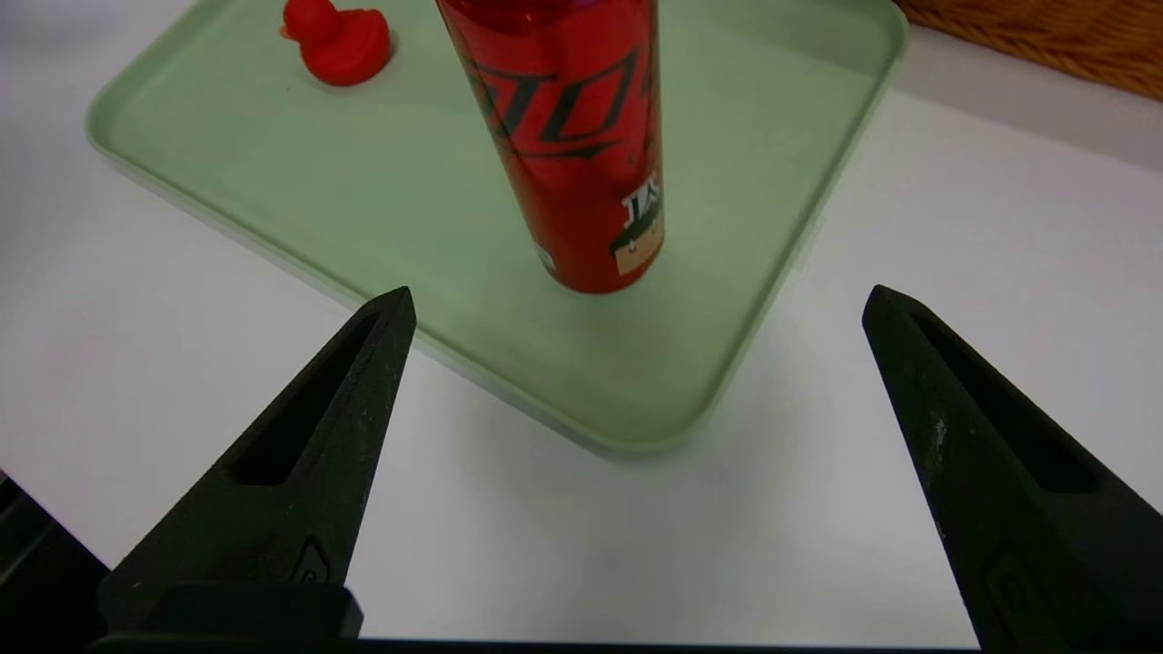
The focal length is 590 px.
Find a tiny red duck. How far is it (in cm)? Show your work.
Position in the image: (345, 37)
Edge pixels: (299, 43), (390, 43)
Size in the image = 390 - 299 = 91 px
True size ≈ 4.5 cm
Distance = focal length × true size / size in the image = 590 × 4.5 / 91 = 29.2 cm
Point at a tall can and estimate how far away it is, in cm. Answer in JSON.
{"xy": [559, 55], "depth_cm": 13.9}
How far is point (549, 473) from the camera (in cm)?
23.1
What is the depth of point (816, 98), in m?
0.28
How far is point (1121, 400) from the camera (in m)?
0.22
